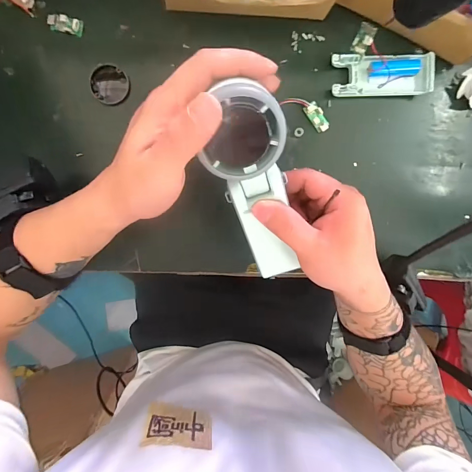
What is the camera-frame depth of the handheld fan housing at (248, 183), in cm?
23.2
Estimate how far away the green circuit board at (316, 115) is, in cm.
33.0
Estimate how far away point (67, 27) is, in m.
0.30
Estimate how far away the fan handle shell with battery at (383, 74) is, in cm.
32.3
